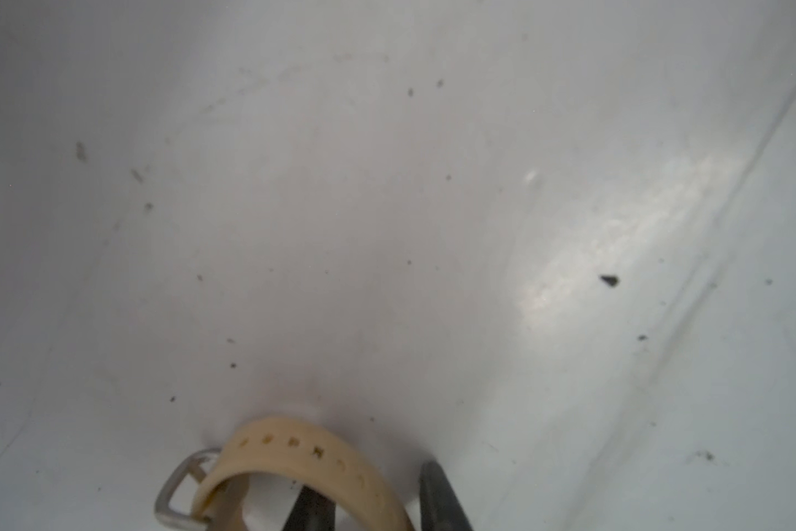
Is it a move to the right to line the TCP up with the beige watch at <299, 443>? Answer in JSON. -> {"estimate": false}
